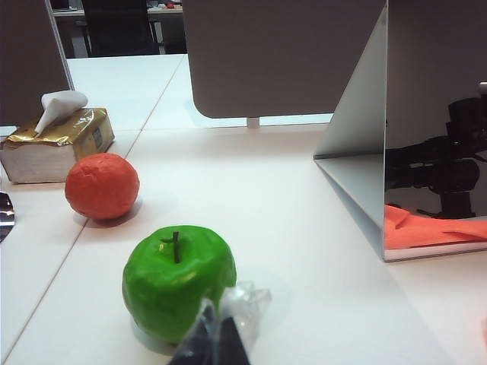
**Question:** what's the real distance the green apple near x=179, y=280 to the orange ball near x=103, y=186
(A) 17.7 centimeters
(B) 30.1 centimeters
(C) 51.4 centimeters
**Answer:** (A) 17.7 centimeters

**Question:** What's the distance to the tissue box from the camera position?
(A) 28.4 centimeters
(B) 18.6 centimeters
(C) 12.1 centimeters
(D) 43.5 centimeters
**Answer:** (D) 43.5 centimeters

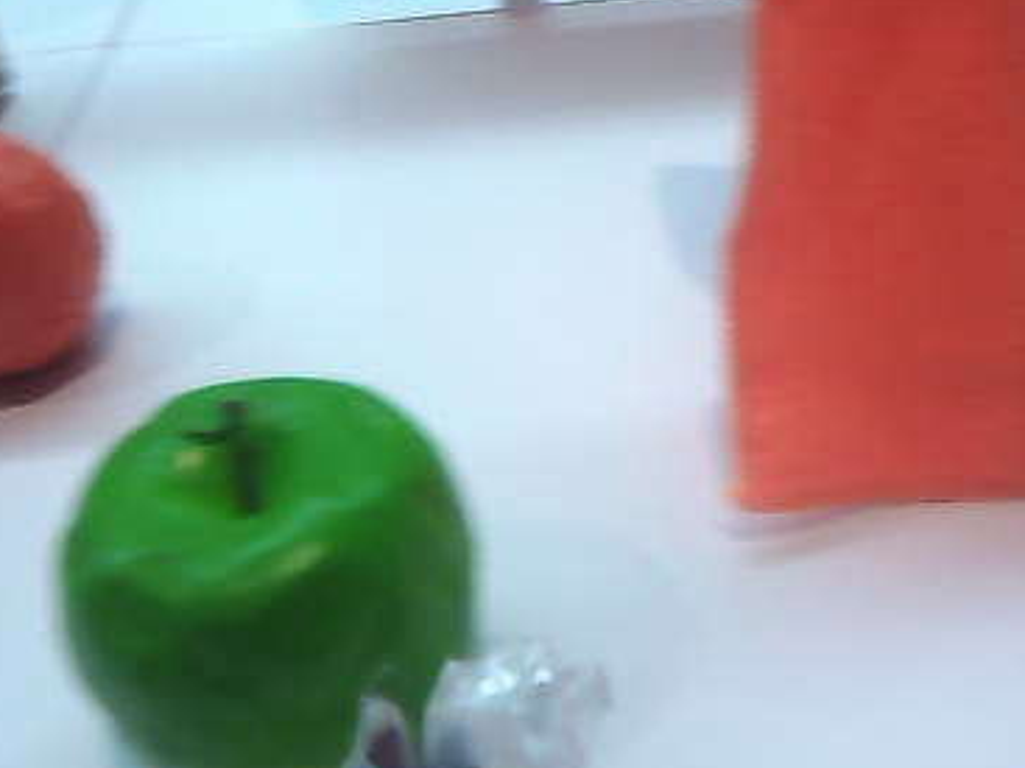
**Question:** What's the distance to the glossy green apple from the camera position?
(A) 11.1 centimeters
(B) 21.6 centimeters
(C) 41.9 centimeters
**Answer:** (B) 21.6 centimeters

